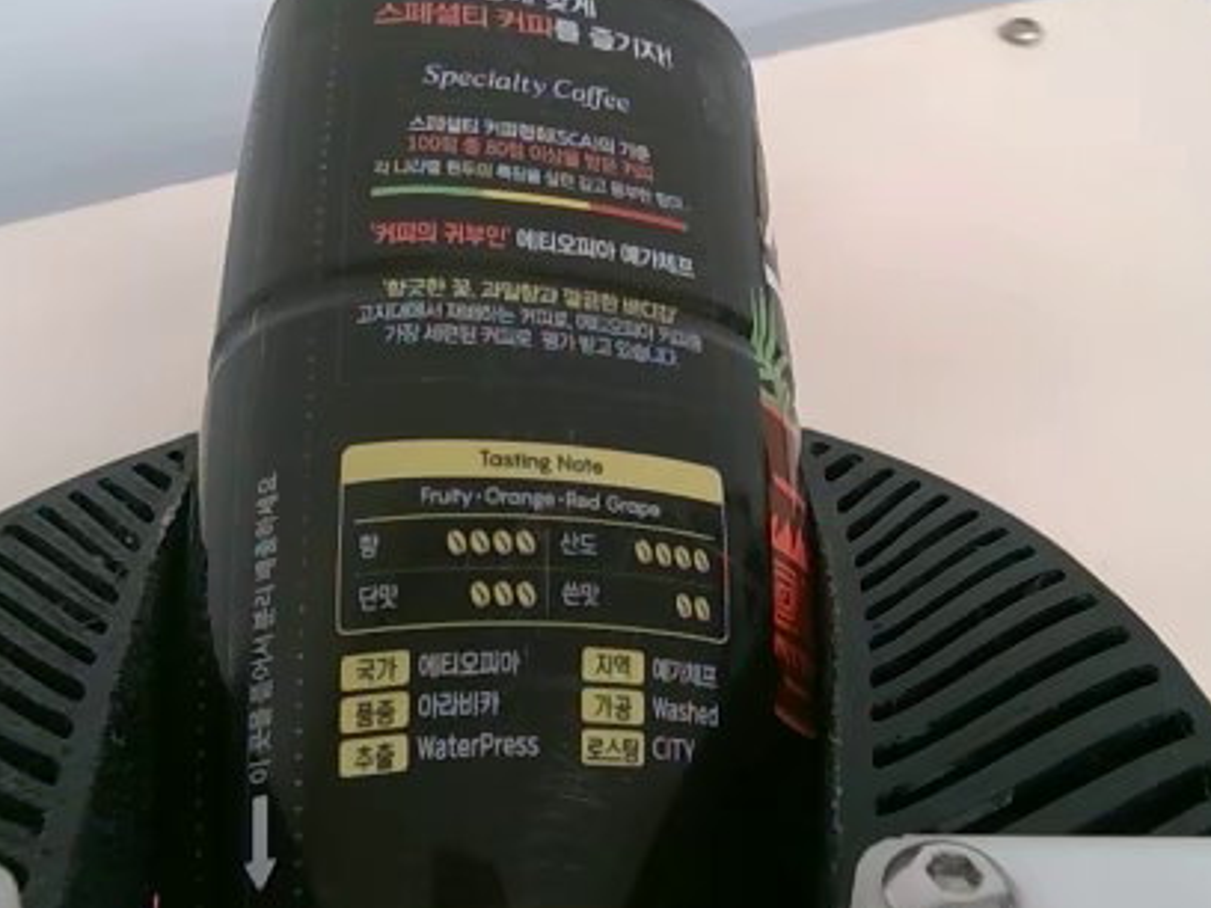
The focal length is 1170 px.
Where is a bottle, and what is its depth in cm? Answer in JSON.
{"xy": [491, 752], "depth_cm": 8.4}
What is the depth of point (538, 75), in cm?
10.6
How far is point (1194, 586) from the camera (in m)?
0.287
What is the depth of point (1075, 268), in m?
0.354
